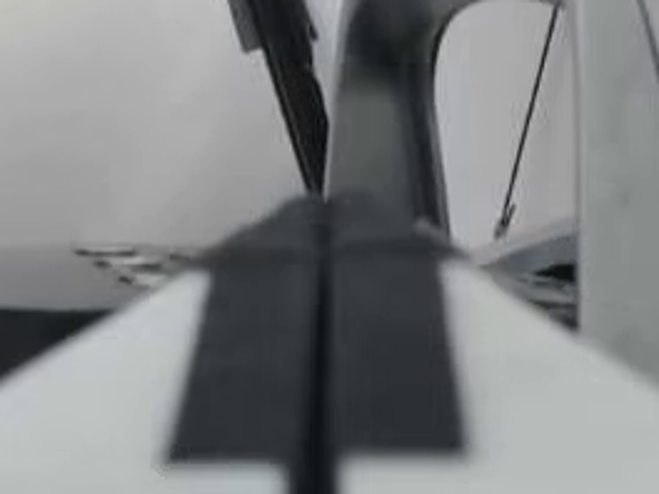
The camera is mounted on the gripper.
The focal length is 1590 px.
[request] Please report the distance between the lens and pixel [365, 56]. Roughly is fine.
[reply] Somewhere near 31 centimeters.
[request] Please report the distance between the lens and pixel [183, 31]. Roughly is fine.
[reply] Somewhere near 94 centimeters.
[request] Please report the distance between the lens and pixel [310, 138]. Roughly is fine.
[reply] Somewhere near 86 centimeters.
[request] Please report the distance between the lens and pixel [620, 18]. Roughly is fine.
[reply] Somewhere near 22 centimeters.
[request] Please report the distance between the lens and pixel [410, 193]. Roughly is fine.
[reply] Somewhere near 31 centimeters.
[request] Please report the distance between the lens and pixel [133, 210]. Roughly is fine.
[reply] Somewhere near 96 centimeters.
